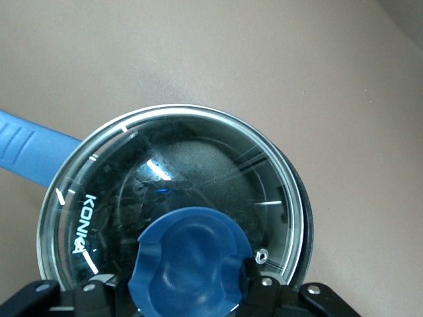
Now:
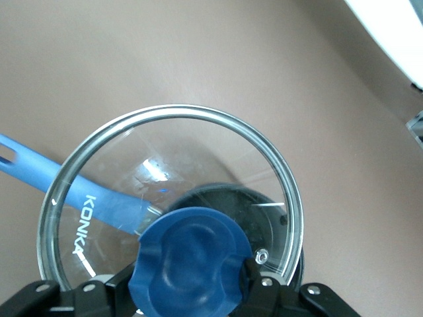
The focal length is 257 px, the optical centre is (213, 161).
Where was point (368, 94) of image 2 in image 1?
[388, 22]
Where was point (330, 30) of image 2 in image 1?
out of view
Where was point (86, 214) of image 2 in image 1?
moved
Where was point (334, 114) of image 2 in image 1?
[344, 46]
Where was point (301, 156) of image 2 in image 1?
[302, 99]
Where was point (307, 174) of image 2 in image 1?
[309, 124]
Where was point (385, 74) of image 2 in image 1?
out of view
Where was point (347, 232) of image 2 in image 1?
[359, 200]
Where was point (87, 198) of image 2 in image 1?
moved
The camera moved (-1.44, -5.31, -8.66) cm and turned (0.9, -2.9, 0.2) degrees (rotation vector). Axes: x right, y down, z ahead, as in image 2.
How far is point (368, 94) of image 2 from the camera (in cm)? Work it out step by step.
Same point in image 1: (388, 22)
Lens distortion: small
Without the rotation = (388, 22) rotated by (-0.9, 2.9, -0.2) degrees = (406, 22)
Shift in y = 22 − 94 = -72 px
Pixels from centre = 22 − 161 = -139 px
Depth = (focal length × move down − pixels from centre × move ahead) ÷ shift = (257 × (-5.31) − (-139) × (-8.66)) ÷ (-72) = (-1364.67 − 1203.74) ÷ (-72) = -2568.41 ÷ (-72) = 35.7 cm
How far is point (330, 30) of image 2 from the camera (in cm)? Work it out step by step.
Same point in image 1: out of view, so can't triangulate
Estimated depth ≈ 34.6 cm
